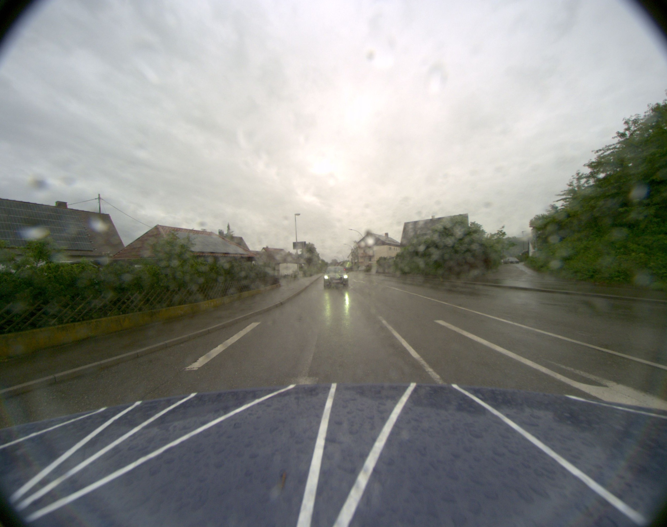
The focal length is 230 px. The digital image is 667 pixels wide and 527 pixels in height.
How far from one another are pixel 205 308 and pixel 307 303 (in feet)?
13.3

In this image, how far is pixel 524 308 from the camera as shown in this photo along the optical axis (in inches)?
313

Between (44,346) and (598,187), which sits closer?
(44,346)

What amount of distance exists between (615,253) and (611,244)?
1328 mm

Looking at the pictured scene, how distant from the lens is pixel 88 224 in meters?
23.4

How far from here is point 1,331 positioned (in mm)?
4352

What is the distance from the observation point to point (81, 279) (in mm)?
5528

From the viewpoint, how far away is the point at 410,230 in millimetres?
40702

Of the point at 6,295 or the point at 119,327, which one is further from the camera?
the point at 119,327

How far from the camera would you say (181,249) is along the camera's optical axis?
11.4 m

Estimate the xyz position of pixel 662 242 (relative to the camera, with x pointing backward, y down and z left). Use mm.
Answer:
(-9946, -1007, -13907)

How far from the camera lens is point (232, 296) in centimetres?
1019

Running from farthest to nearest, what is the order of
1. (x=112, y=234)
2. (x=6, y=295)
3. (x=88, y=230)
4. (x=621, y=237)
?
(x=112, y=234), (x=88, y=230), (x=621, y=237), (x=6, y=295)

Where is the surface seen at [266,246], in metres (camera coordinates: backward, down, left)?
(-72.89, -6.02, 21.35)

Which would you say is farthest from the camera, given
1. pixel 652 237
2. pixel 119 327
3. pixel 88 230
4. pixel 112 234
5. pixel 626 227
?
pixel 112 234

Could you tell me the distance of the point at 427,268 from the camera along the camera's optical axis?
2399 cm

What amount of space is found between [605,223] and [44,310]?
90.5 ft

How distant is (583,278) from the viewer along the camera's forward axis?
40.6 ft

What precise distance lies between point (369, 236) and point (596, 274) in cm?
5955

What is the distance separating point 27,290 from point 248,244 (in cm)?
5244

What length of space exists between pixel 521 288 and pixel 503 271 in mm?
10640

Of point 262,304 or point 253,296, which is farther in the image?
point 253,296

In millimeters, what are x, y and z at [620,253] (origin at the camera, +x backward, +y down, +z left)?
(-11545, -625, -14083)
